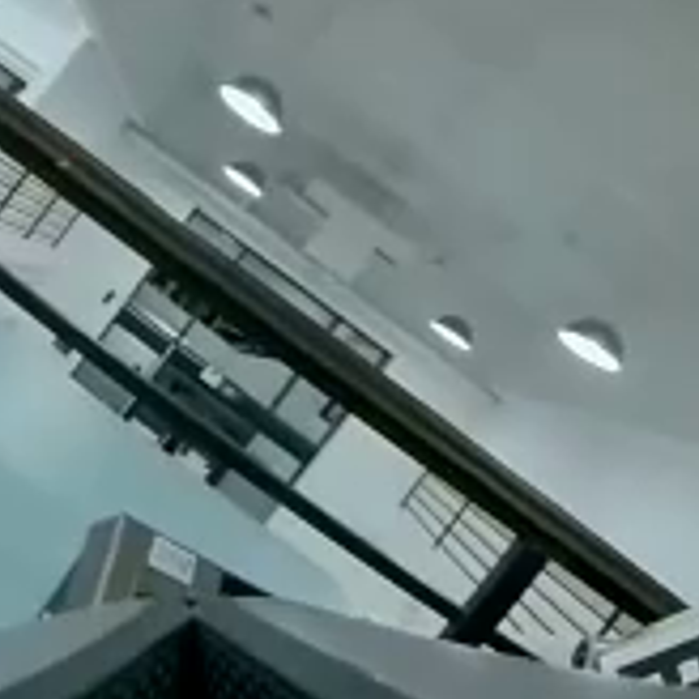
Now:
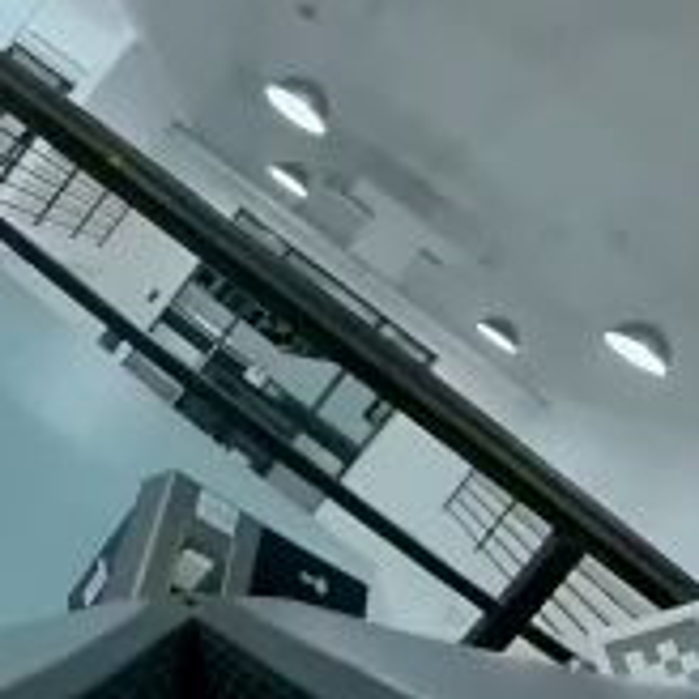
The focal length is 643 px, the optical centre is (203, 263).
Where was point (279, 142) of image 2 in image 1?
[233, 142]
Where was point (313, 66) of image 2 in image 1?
[267, 65]
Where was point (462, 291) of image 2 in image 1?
[416, 291]
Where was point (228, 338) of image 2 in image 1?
[184, 339]
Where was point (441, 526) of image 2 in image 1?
[396, 528]
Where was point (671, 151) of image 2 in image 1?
[621, 151]
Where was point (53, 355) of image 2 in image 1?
[0, 366]
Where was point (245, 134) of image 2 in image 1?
[199, 134]
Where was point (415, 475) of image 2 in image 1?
[370, 477]
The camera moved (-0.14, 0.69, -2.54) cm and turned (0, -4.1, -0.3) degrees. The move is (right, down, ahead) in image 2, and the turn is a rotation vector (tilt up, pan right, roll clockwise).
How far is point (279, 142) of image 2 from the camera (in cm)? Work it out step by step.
Match in image 1: (233, 142)
Lens distortion: small
Without the rotation = (233, 142) rotated by (0, 4.1, 0.3) degrees = (280, 142)
Disparity in x = 280 - 279 = 1 px, too small to triangulate
Depth by eye: about 692.5 cm
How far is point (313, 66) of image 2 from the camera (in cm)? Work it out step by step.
Match in image 1: (267, 65)
Lens distortion: small
Without the rotation = (267, 65) rotated by (0, 4.1, 0.3) degrees = (315, 64)
Disparity in x = 315 - 313 = 2 px, too small to triangulate
Depth by eye: about 533.7 cm
